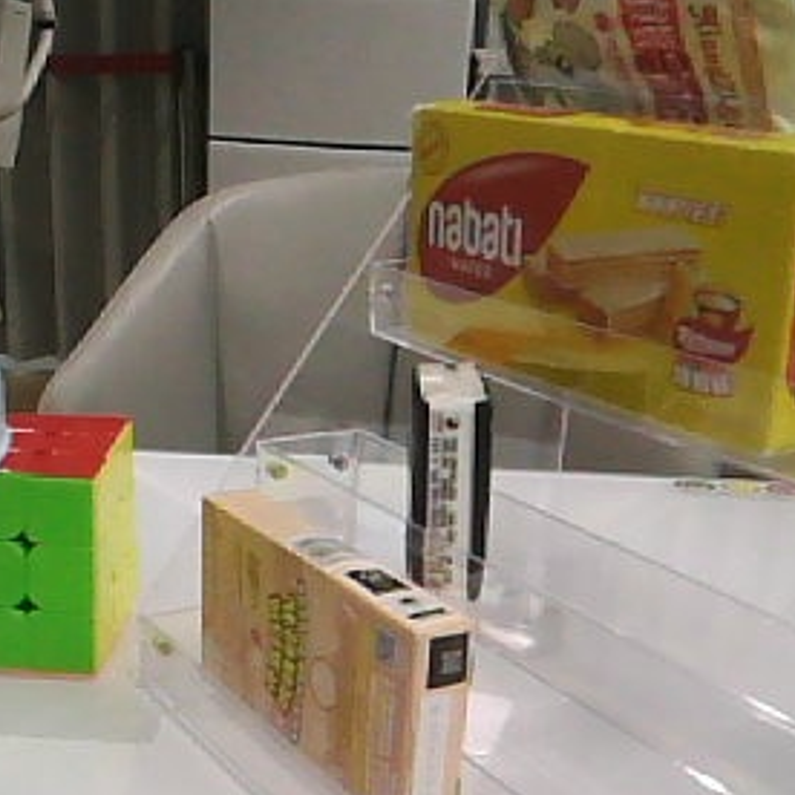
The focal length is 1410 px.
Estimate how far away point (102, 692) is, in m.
0.595
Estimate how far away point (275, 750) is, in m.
0.543
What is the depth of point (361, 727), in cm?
48.9
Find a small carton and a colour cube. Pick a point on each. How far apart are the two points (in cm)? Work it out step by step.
Small carton: at (335, 655), depth ≈ 49.7 cm
Colour cube: at (33, 548), depth ≈ 58.3 cm
Difference across the image ≈ 12.8 cm
Depth difference = 58.3 − 49.7 = 8.6 cm
Straight-line distance = √(difference across the image² + depth difference²) = √(12.8² + 8.6²) = 15.4 cm
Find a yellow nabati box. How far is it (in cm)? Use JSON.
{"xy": [643, 252], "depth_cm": 46.0}
